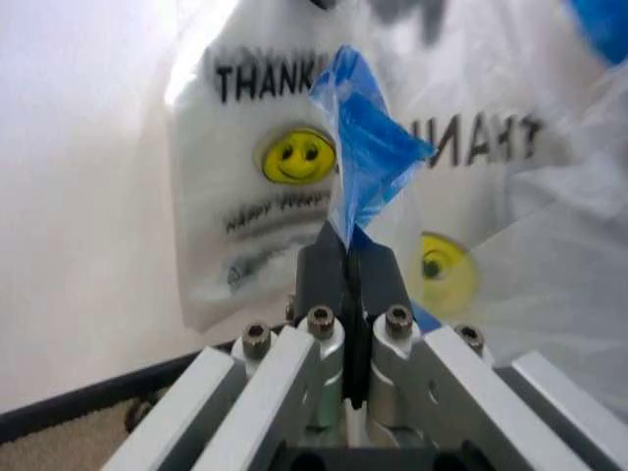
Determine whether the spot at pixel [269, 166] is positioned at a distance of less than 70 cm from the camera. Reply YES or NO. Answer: YES
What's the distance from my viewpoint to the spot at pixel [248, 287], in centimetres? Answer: around 47.9 cm
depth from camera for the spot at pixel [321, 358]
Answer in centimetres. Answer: around 8.6 cm
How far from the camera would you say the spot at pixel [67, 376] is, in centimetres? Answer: around 48.9 cm
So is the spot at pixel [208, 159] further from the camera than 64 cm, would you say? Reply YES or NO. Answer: NO
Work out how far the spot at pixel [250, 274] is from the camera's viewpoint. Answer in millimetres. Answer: around 477 mm
